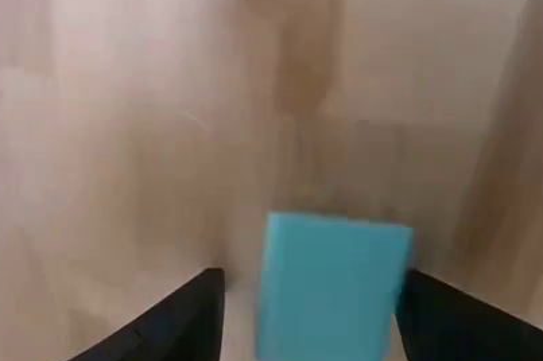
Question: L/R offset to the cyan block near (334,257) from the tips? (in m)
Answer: right 0.005

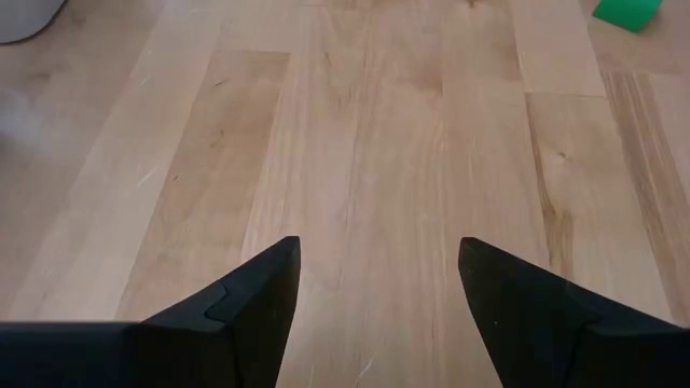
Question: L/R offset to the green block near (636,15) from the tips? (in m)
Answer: right 0.169

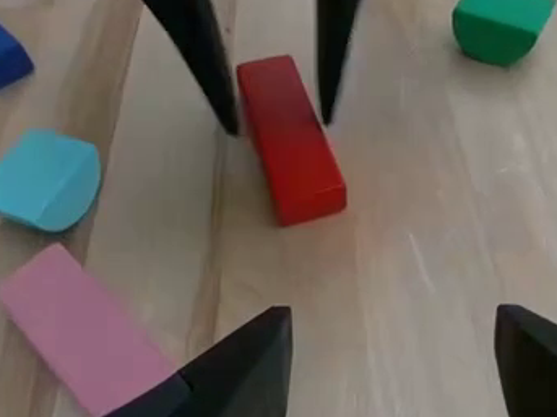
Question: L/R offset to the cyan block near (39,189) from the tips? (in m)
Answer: left 0.112

